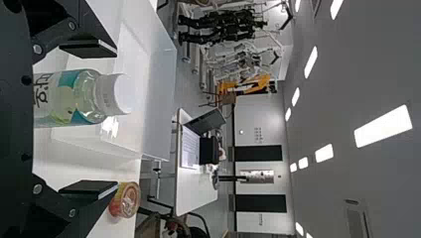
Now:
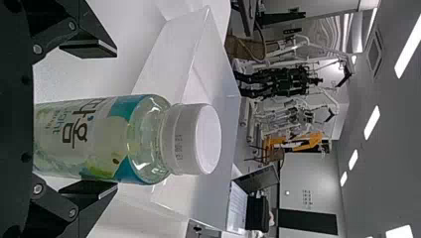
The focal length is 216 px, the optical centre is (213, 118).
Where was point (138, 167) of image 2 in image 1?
[85, 114]
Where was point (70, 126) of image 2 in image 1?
[33, 94]
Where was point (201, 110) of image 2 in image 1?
[117, 78]
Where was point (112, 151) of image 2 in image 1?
[66, 106]
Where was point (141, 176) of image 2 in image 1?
[88, 119]
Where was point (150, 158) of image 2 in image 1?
[91, 108]
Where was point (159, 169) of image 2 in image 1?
[99, 114]
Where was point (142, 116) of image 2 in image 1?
[82, 83]
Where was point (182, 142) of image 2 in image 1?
[107, 97]
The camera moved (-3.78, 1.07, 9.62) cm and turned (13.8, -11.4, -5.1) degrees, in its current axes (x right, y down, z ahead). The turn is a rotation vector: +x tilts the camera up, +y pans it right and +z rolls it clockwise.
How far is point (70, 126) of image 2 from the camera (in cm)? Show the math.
Same point in image 1: (33, 94)
Lens distortion: small
With the camera's turn undone = (33, 94) rotated by (-13.8, 11.4, 5.1) degrees = (97, 134)
Shift in x = 97 - 70 = 27 px
Pixels from centre = 97 - 213 = -116 px
Depth = (focal length * move right - pixels from centre * move ahead) / shift = (216 * (-3.78) - (-116) * 9.62) / 27 = (-816.48 - (-1115.92)) / 27 = 299.44 / 27 = 11.1 cm
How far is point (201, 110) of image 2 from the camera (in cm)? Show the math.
Same point in image 1: (117, 78)
Lens distortion: small
With the camera's turn undone = (117, 78) rotated by (-13.8, 11.4, 5.1) degrees = (168, 126)
Shift in x = 168 - 201 = -33 px
Pixels from centre = 168 - 213 = -45 px
Depth = (focal length * move right - pixels from centre * move ahead) / shift = (216 * (-3.78) - (-45) * 9.62) / (-33) = (-816.48 - (-432.9)) / (-33) = -383.58 / (-33) = 11.6 cm
